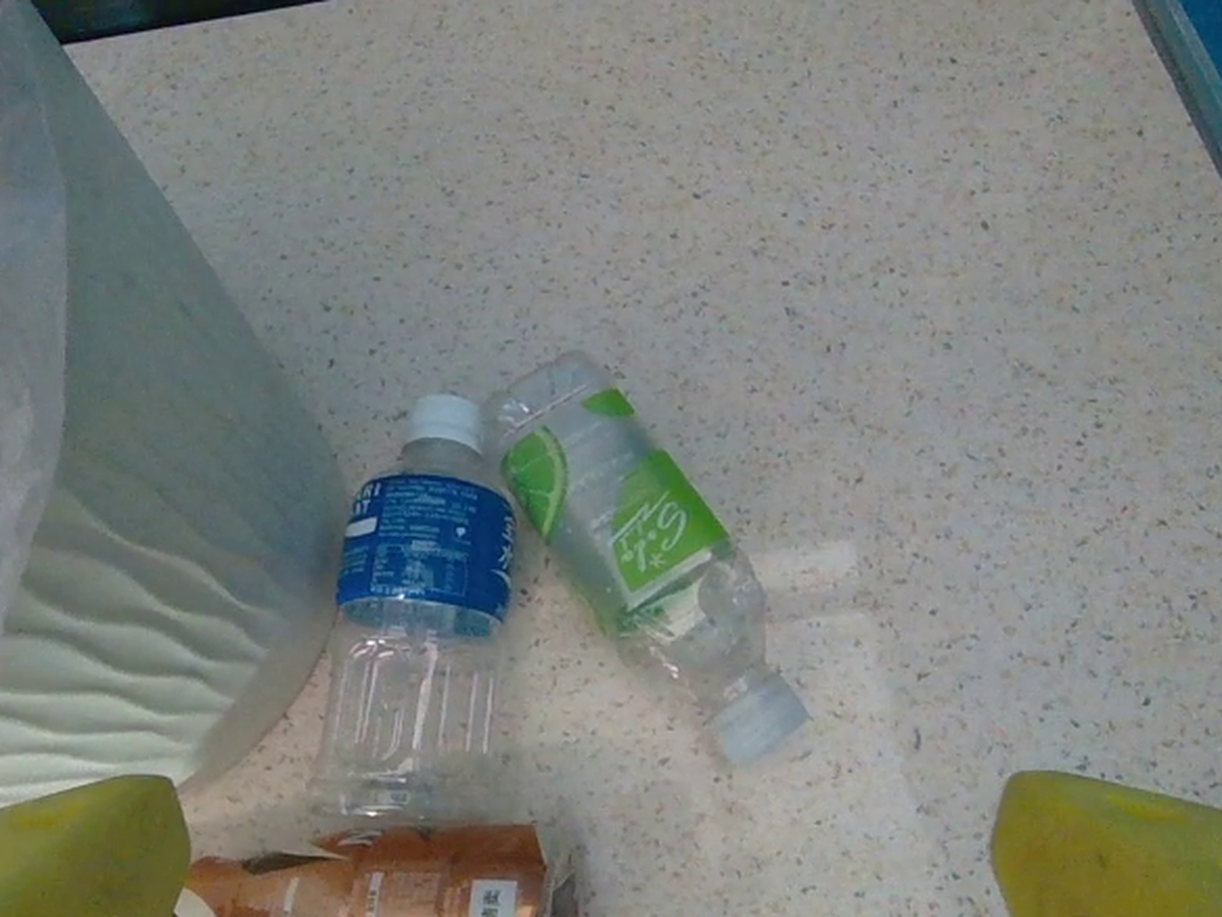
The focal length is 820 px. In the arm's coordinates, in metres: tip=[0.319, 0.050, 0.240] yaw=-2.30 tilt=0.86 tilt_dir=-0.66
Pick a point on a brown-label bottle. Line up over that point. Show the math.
Brown-label bottle: pixel (394, 911)
Where the gripper would land: (636, 842)
Error right in the image ≈ -0.072 m
Error up in the image ≈ -0.020 m
Image right, in the arm's axes = (cos(yaw), sin(yaw)) = (cos(-2.30), sin(-2.30)) = (-0.666, -0.746)
Image up, in the arm's axes = (-sin(yaw), cos(yaw)) = (0.746, -0.666)
Move = error right × image right + error up × image up = -0.072 × (-0.666, -0.746) + (-0.020) × (0.746, -0.666) = (0.033, 0.067) m
Goal = tip + move = (0.319, 0.050) + (0.033, 0.067) = (0.352, 0.117) m
Distance to move = √(0.033² + 0.067²) = 0.075 m
Already lined up (within 0.02 m)? 0.075 ≥ 0.02, so no
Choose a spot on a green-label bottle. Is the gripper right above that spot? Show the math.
Green-label bottle: pixel (635, 524)
Where the gripper would land: (636, 842)
Error right in the image ≈ 0.004 m
Error up in the image ≈ 0.102 m
Image right, in the arm's axes = (cos(yaw), sin(yaw)) = (cos(-2.30), sin(-2.30)) = (-0.666, -0.746)
Image up, in the arm's axes = (-sin(yaw), cos(yaw)) = (0.746, -0.666)
Move = error right × image right + error up × image up = 0.004 × (-0.666, -0.746) + 0.102 × (0.746, -0.666) = (0.073, -0.071) m
Goal = tip + move = (0.319, 0.050) + (0.073, -0.071) = (0.392, -0.021) m
Distance to move = √(0.073² + (-0.071)²) = 0.102 m
Lined up (within 0.02 m)? 0.102 ≥ 0.02, so no
